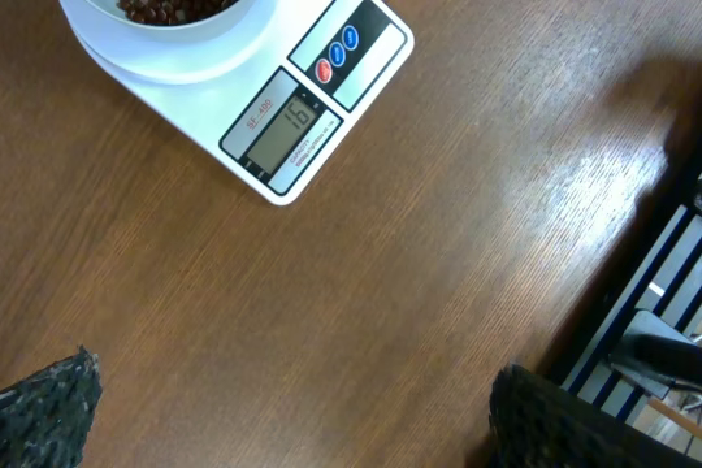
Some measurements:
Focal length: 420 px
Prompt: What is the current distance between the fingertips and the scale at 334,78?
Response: 23.5 centimetres

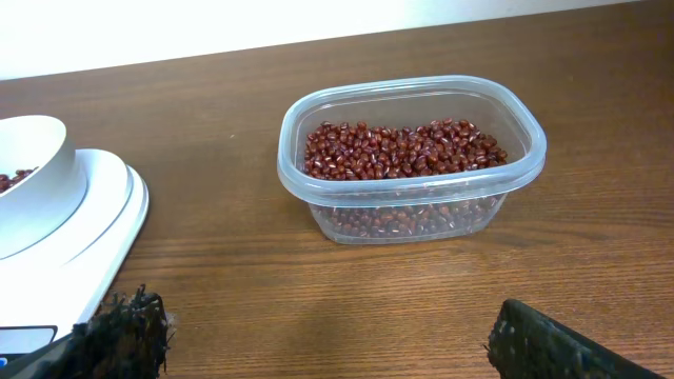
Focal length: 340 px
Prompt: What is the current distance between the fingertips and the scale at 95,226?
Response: 22.4 centimetres

